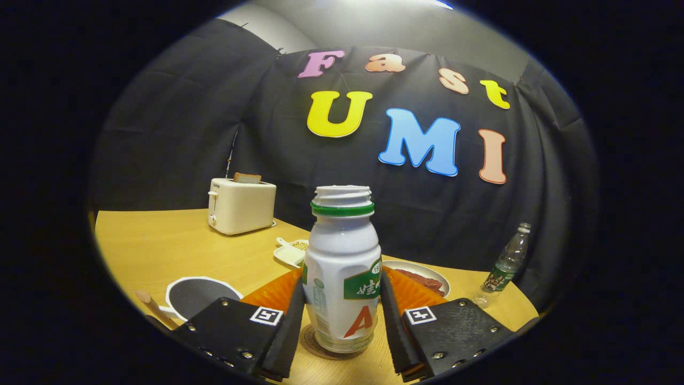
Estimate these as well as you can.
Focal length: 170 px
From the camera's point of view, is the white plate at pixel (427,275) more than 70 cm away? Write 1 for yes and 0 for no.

0

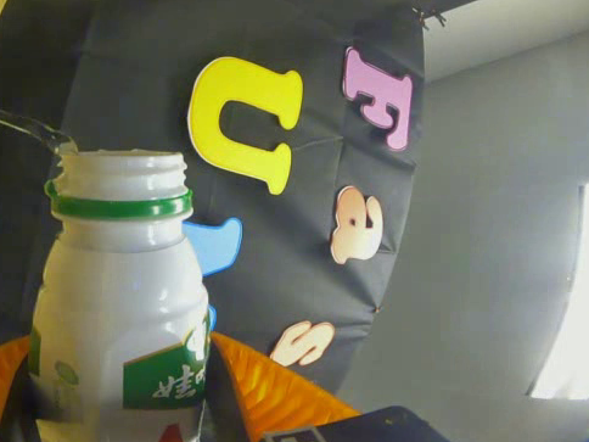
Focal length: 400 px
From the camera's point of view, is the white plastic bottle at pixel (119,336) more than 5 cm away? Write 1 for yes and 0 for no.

1

